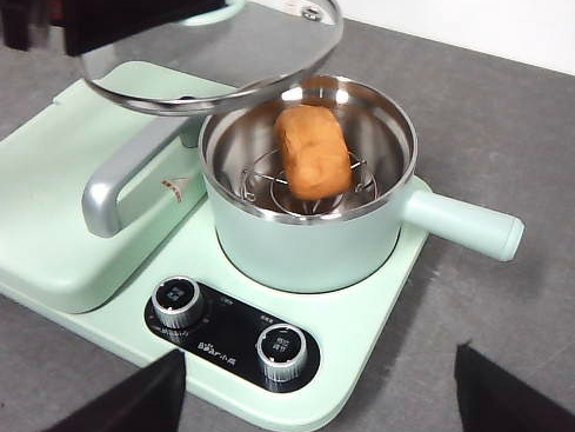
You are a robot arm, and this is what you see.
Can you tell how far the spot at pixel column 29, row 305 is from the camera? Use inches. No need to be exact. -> 16 in
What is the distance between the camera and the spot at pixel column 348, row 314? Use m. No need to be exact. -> 0.38 m
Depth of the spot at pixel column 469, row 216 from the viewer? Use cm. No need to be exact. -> 36 cm
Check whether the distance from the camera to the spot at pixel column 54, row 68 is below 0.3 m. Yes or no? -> no
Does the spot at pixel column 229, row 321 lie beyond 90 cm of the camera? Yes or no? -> no
